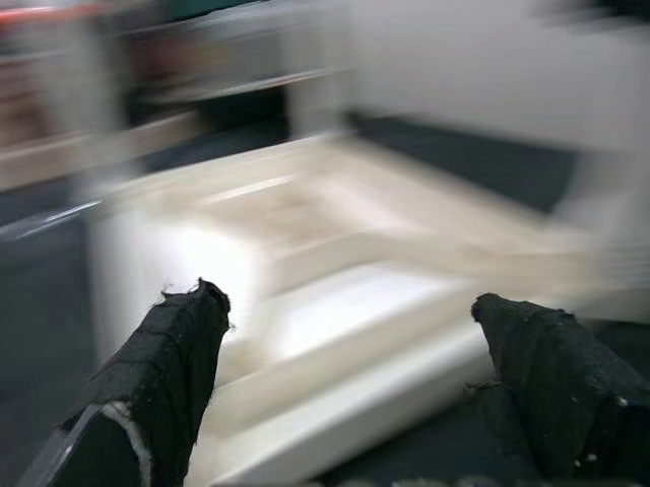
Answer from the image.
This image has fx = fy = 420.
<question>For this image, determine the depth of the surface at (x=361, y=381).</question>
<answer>23.5 centimeters</answer>
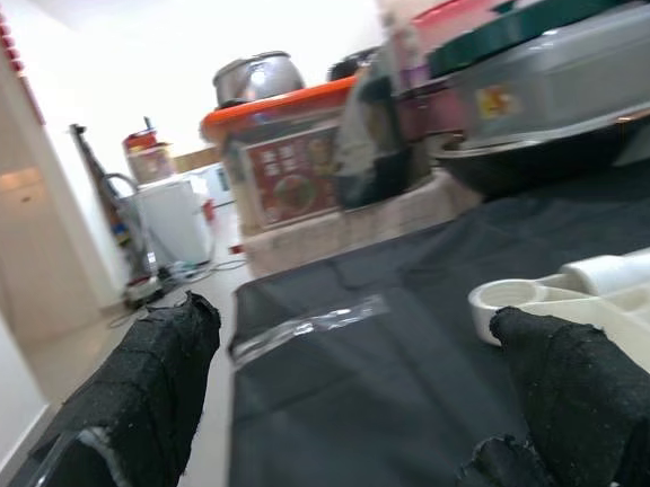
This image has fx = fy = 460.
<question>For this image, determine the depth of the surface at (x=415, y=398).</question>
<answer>32.8 centimeters</answer>
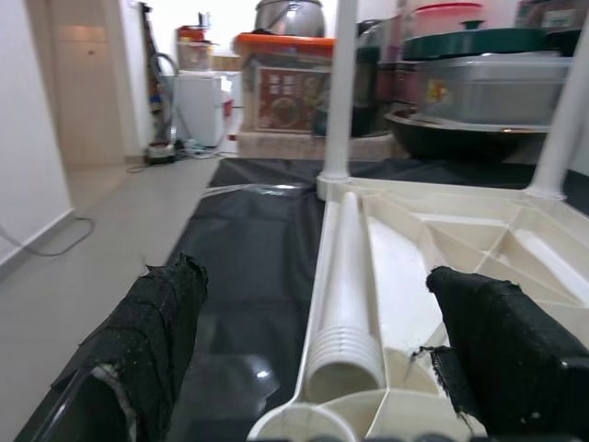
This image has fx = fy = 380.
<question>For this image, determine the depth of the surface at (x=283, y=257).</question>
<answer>43.9 centimeters</answer>
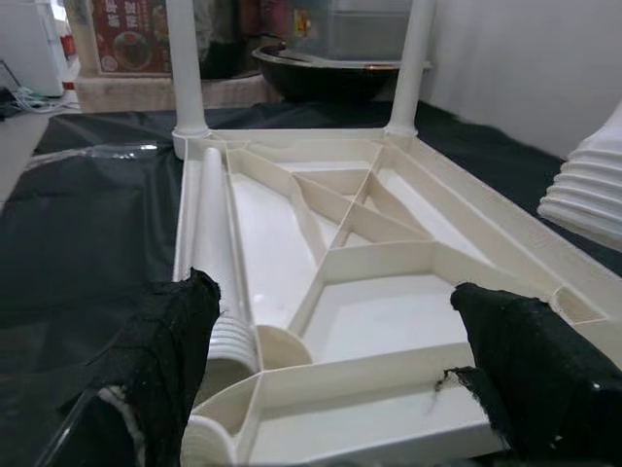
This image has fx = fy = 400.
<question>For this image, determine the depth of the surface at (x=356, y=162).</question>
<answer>58.6 centimeters</answer>
